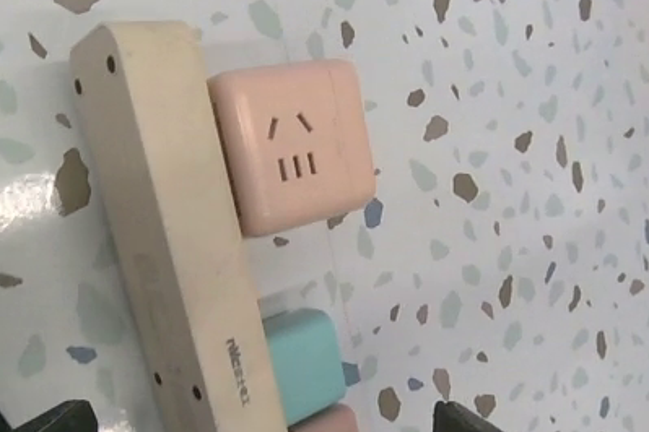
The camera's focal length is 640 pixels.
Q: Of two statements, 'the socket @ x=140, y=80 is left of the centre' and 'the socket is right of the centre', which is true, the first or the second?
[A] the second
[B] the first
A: [B]
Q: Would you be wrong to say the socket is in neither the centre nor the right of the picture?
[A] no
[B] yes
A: [A]
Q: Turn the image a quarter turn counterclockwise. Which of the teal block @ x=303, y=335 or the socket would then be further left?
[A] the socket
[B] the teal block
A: [A]
